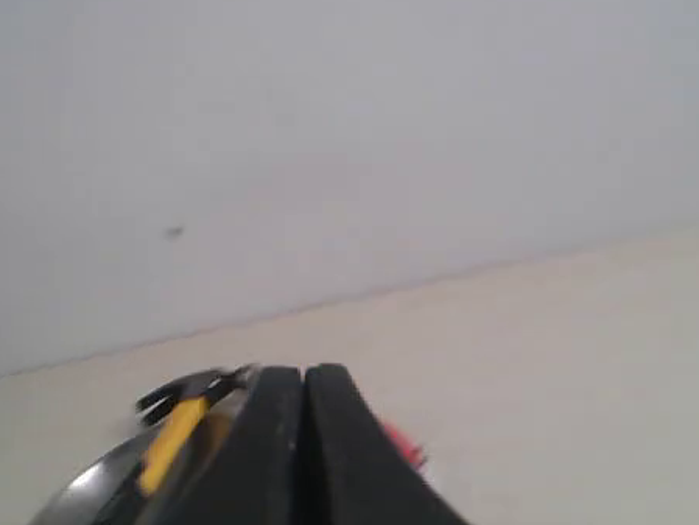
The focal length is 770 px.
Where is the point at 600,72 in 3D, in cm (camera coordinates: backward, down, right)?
(-63.3, -15.5, 20.3)

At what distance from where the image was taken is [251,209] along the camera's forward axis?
0.743 metres

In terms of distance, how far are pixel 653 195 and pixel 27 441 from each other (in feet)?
1.966

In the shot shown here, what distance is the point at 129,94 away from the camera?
69.1cm

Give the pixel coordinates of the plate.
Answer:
[72,521]

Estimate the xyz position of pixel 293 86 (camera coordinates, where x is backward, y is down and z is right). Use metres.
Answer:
(-0.674, -0.157, -0.050)

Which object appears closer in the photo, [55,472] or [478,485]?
[478,485]

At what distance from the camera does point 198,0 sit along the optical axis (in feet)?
2.108

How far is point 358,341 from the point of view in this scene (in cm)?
71.6

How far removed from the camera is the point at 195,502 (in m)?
0.082

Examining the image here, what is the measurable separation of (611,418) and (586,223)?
0.224 meters

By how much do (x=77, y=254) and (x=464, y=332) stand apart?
40.3cm

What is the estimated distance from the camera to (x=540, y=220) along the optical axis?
0.709 m

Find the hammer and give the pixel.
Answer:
(175, 433)

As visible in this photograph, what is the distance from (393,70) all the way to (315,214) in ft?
0.527

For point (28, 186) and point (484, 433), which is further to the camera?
point (28, 186)

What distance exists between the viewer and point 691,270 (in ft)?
2.128

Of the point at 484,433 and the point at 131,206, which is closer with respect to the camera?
the point at 484,433

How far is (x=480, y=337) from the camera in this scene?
65.8cm
